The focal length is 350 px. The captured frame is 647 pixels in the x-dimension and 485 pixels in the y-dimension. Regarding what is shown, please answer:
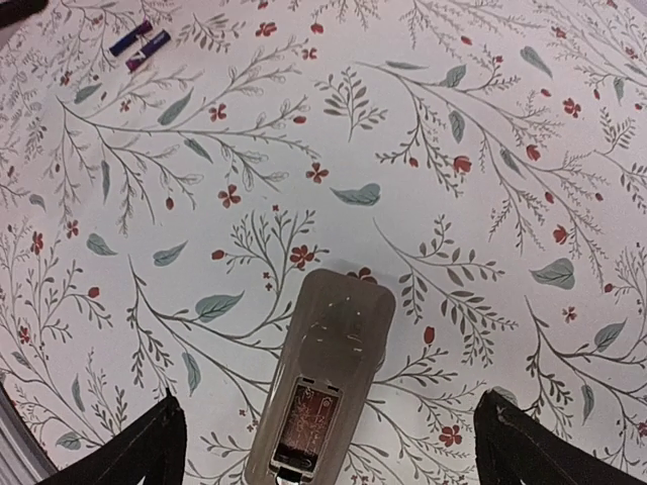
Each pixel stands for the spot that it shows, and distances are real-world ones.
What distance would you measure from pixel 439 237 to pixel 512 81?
0.430 ft

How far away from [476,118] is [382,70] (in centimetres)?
7.0

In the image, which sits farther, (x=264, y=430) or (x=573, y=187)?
(x=573, y=187)

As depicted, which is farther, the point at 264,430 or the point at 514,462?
the point at 264,430

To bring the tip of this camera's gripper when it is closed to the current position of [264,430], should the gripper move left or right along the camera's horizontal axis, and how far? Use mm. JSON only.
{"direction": "left", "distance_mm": 33}

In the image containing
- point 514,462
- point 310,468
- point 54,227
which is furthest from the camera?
point 54,227

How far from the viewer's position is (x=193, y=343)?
0.188m

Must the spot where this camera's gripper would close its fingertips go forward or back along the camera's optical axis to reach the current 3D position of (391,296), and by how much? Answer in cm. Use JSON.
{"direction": "forward", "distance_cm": 7.7}

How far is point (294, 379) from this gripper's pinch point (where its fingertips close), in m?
0.070

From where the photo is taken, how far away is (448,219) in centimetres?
18.8

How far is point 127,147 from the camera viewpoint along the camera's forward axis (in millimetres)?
218

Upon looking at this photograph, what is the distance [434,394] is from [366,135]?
15.6cm

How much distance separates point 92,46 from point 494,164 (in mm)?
365

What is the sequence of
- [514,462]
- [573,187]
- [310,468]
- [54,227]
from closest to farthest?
1. [514,462]
2. [310,468]
3. [573,187]
4. [54,227]

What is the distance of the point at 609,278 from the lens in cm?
17.2

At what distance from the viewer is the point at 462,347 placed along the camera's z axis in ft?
0.574

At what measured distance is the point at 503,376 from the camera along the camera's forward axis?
0.555 feet

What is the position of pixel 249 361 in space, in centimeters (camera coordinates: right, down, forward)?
(-4.3, 6.8, 18.4)

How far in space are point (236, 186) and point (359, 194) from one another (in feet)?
0.244

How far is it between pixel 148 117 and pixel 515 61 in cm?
27.4

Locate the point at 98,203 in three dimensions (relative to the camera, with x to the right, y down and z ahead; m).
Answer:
(-0.164, -0.027, 0.212)

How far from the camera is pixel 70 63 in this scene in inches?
9.74

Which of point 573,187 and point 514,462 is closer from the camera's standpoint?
point 514,462

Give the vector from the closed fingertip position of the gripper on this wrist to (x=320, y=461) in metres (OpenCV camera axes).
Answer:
(-0.003, 0.060, 0.057)

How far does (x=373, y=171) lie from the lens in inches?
7.77

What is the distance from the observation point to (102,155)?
219 millimetres

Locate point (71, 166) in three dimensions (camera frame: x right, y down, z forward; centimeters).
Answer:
(-20.4, -6.0, 22.1)
